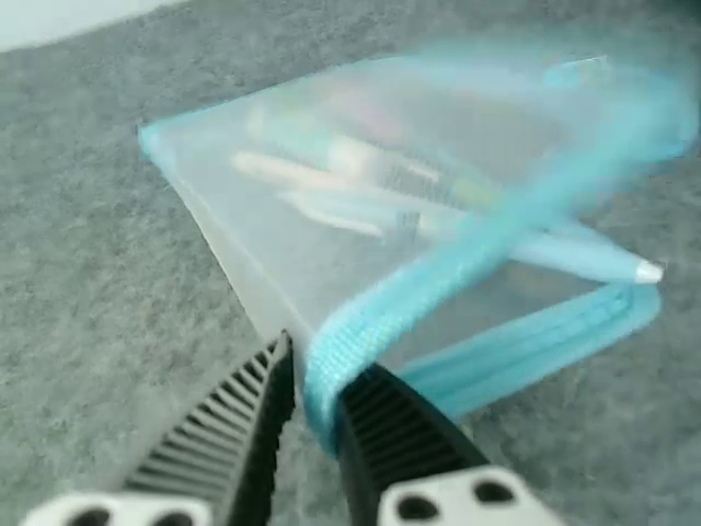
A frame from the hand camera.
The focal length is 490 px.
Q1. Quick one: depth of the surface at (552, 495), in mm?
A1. I'd estimate 158 mm.

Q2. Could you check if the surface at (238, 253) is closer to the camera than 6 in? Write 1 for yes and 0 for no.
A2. 0

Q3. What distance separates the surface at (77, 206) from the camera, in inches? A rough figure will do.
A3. Maybe 9 in.

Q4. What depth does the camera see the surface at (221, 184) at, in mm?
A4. Maybe 214 mm.

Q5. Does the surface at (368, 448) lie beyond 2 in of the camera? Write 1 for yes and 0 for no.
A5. 1

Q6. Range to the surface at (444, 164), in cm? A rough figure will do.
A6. That's 20 cm.

